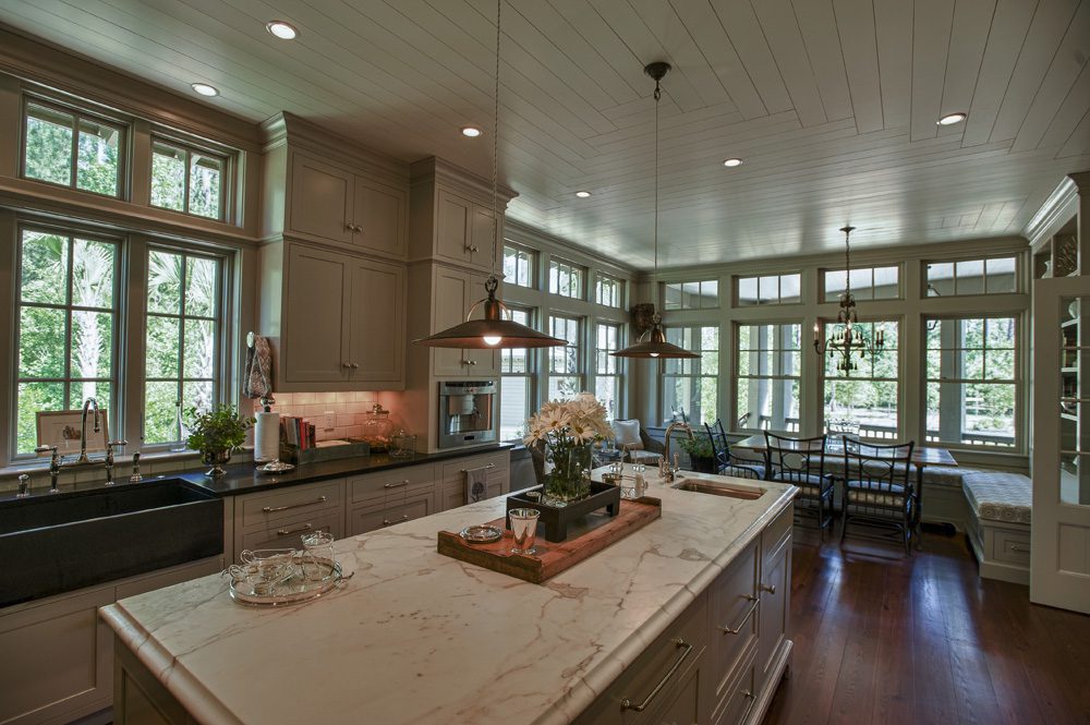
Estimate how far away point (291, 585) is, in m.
1.434
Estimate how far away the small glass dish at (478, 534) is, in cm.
178.0
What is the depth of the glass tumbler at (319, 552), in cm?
157.9
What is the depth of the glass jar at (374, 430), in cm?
388.9
